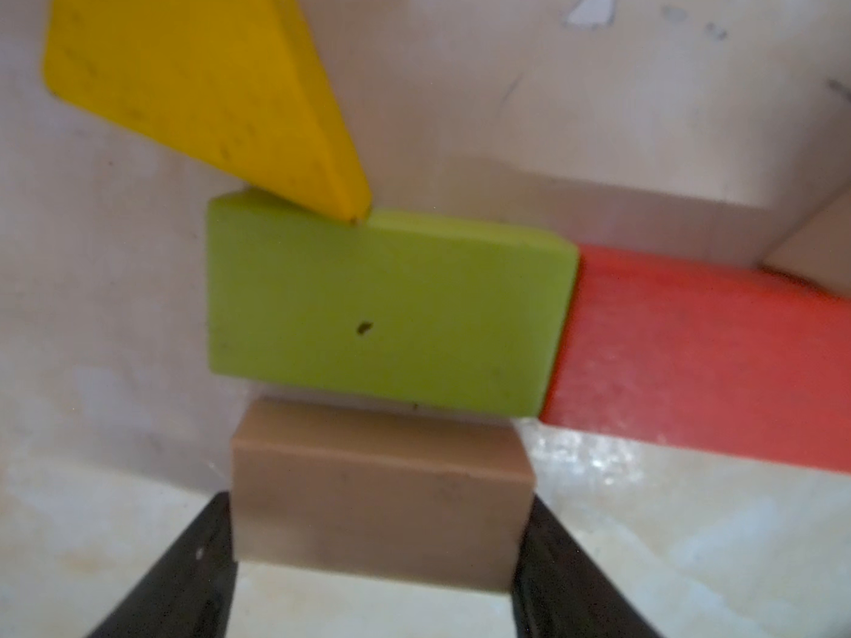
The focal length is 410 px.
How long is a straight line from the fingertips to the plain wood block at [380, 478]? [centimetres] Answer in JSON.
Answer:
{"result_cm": 2}
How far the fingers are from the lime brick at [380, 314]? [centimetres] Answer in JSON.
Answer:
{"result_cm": 5}
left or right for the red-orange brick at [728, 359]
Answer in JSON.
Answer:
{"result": "right"}
